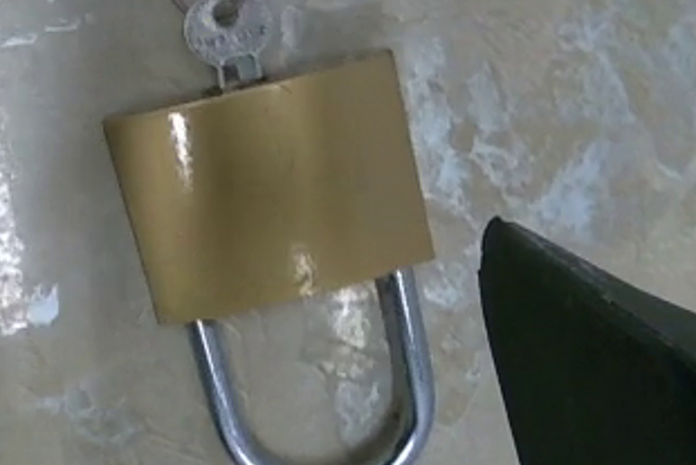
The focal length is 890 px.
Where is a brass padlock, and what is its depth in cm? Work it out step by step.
Position in the image: (268, 189)
Edge pixels: (138, 239), (417, 178)
Span in the image = √((417 − 138)² + (239 − 178)²) = 286 px
Actual span ≈ 6.4 cm
Depth = focal length × actual span ÷ span in the image = 890 × 6.4 ÷ 286 = 19.9 cm
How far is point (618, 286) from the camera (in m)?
0.111
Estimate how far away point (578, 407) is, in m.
0.107
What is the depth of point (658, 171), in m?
0.216
